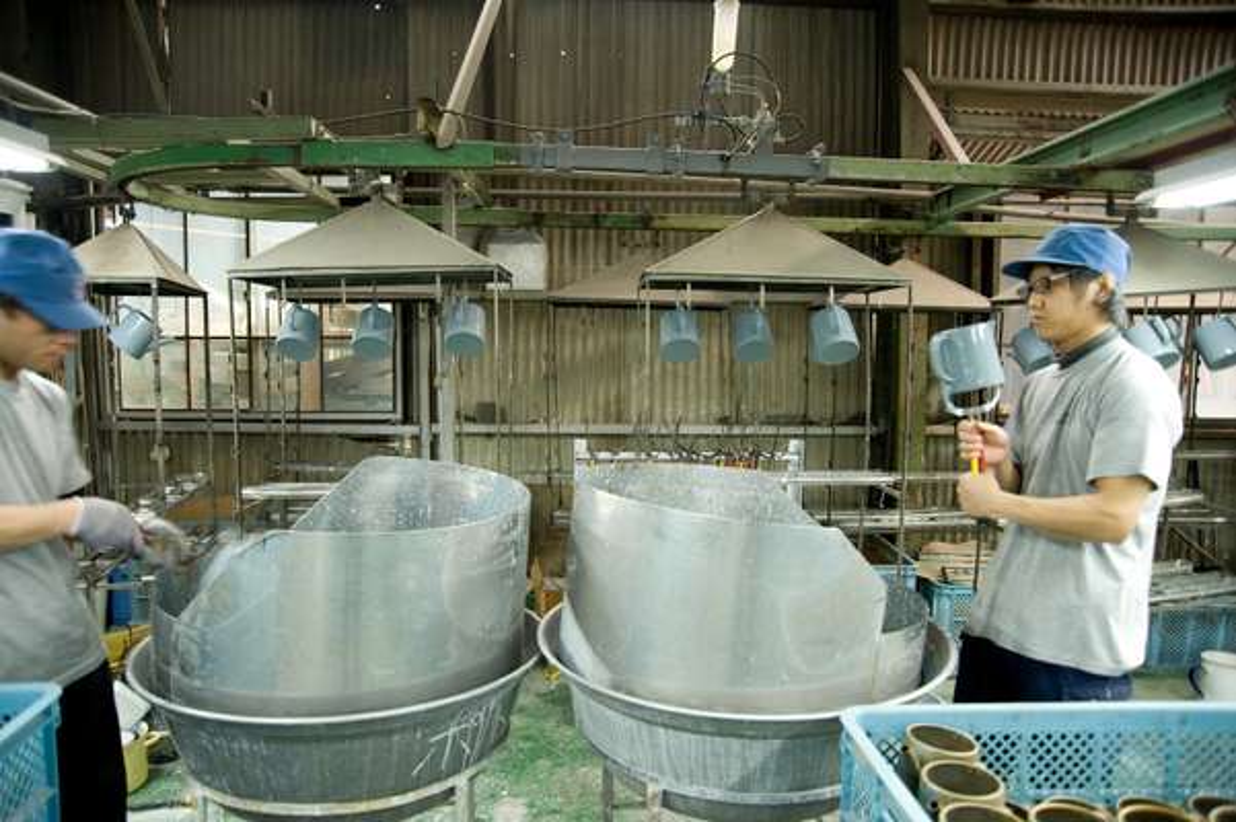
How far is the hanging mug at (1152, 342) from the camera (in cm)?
267.8
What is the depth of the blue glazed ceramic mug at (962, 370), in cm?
159.1
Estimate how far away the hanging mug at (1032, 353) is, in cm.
303.0
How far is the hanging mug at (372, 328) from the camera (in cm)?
231.2
